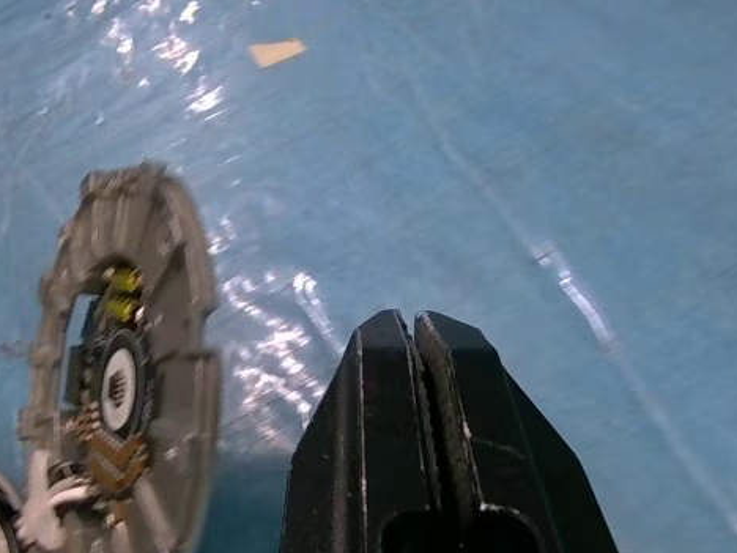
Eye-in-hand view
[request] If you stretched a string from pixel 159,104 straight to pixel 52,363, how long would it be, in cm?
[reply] 18.5
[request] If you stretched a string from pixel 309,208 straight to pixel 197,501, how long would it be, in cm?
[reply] 15.1
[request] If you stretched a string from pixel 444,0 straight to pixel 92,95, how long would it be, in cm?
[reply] 19.2
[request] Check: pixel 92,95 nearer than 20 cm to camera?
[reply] no
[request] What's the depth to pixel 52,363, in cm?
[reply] 15.9
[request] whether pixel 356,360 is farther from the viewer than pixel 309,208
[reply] no
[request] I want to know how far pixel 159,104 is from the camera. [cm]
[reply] 30.7
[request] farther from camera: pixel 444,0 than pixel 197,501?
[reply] yes
